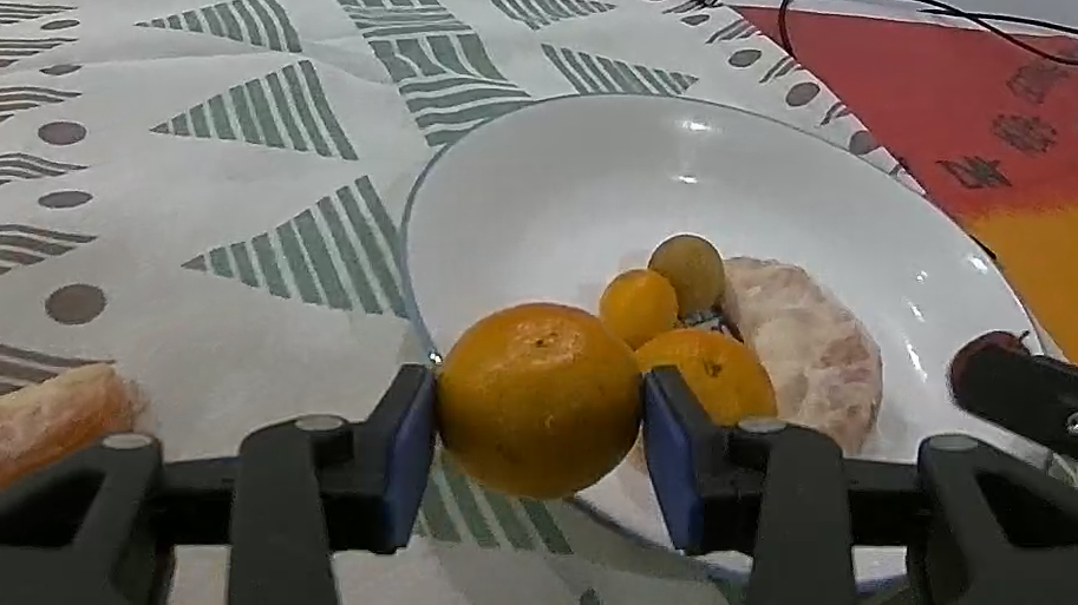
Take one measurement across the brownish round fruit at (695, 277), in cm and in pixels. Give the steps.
Physical size ≈ 2.8 cm
Endpoints: (669, 238), (717, 311)
Size in pixels = √((717 − 669)² + (311 − 238)²) = 87 px
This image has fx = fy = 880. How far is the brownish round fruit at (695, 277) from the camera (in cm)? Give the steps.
Distance = focal length × physical size / size in pixels = 880 × 2.8 / 87 = 28.3 cm
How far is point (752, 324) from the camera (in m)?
0.266
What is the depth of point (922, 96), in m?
0.503
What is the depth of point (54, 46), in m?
0.332
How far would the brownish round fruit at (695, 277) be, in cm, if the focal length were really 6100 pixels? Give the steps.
Distance = focal length × physical size / size in pixels = 6100 × 2.8 / 87 = 196.3 cm
